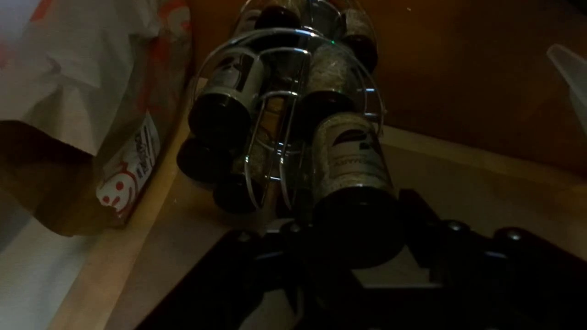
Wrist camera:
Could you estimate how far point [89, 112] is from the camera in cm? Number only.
22.7

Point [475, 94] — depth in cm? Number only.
45.4

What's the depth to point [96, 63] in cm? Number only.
24.2

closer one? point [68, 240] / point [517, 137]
point [68, 240]

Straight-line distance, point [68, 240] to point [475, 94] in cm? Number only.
50.8

